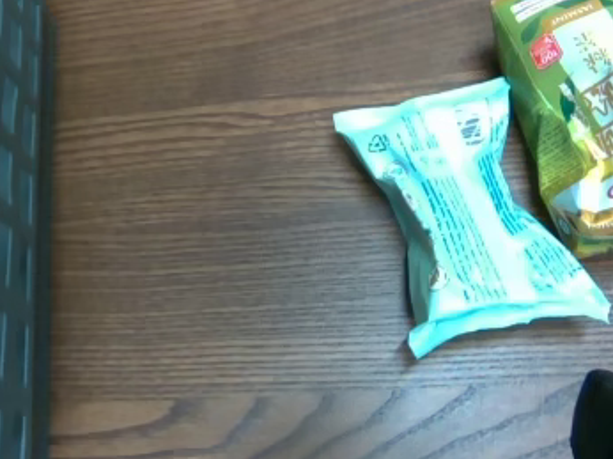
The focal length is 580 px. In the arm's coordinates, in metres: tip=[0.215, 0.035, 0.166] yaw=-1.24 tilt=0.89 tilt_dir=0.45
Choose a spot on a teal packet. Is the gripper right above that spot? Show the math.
Teal packet: at (496, 277)
Where the gripper would land: (315, 438)
Offset right in the image ≈ 0.078 m
Offset up in the image ≈ 0.061 m
Image right, in the arm's axes = (cos(yaw), sin(yaw)) = (cos(-1.24), sin(-1.24)) = (0.325, -0.946)
Image up, in the arm's axes = (-sin(yaw), cos(yaw)) = (0.946, 0.325)
Move = offset right × image right + offset up × image up = 0.078 × (0.325, -0.946) + 0.061 × (0.946, 0.325) = (0.083, -0.054) m
Goal = tip + move = (0.215, 0.035) + (0.083, -0.054) = (0.298, -0.019) m
Length of the move = √(0.083² + (-0.054)²) = 0.099 m
Lined up (within 0.02 m)? 0.099 ≥ 0.02, so no
